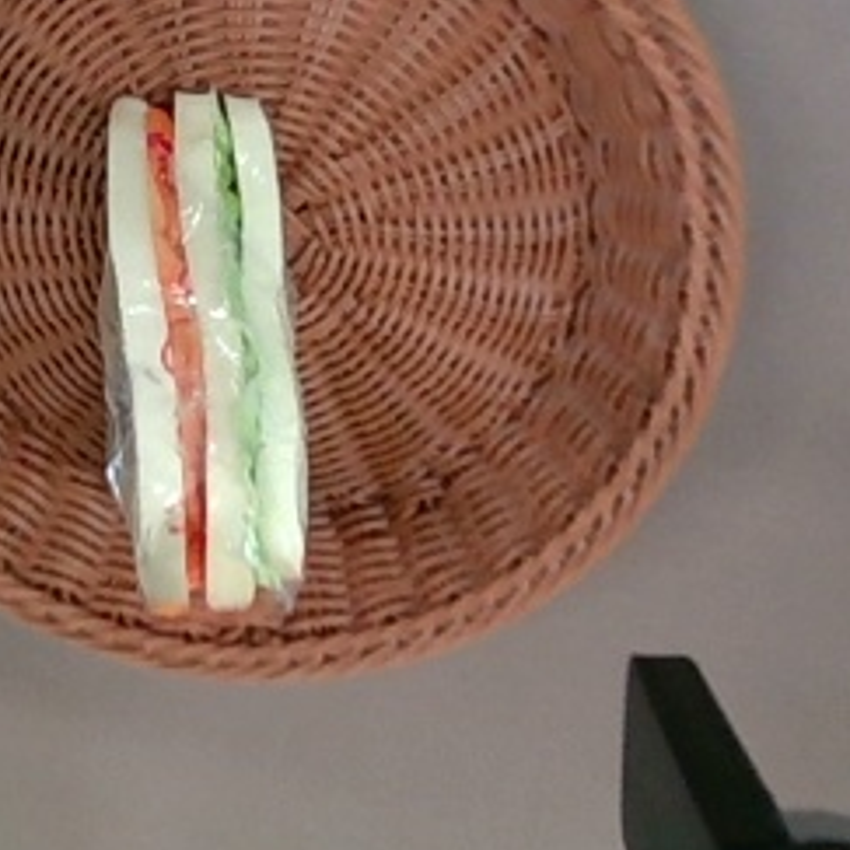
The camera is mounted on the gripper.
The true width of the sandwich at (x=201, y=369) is 5.2 centimeters.
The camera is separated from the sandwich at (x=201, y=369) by 37.6 centimeters.
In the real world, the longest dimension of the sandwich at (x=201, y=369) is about 14.8 centimeters.
